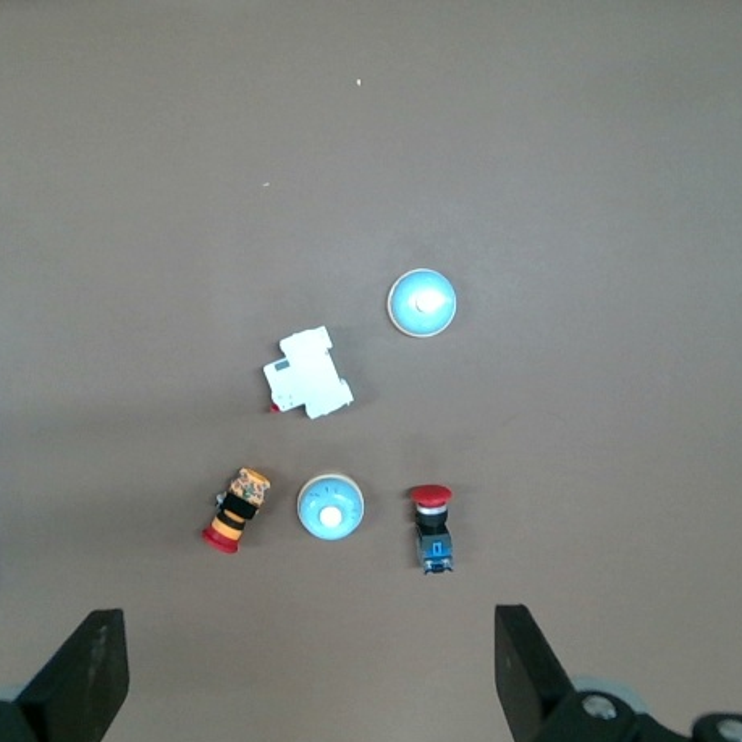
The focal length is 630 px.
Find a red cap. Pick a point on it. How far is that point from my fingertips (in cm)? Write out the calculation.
Where the fingertips would meet: pixel (310, 618), depth ≈ 16.4 cm
Red cap: pixel (432, 497), depth ≈ 59.0 cm
Ahead = object depth − fingertip depth = 59.0 − 16.4 = 42.6 cm
Right of the fingertips ≈ 8.7 cm
Down from the fingertips ≈ 4.1 cm
Distance = √(ahead² + right² + down²) = √(42.6² + 8.7² + 4.1²) = 43.7 cm
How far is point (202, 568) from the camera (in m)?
0.617
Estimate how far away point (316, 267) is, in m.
0.594
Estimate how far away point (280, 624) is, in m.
0.626
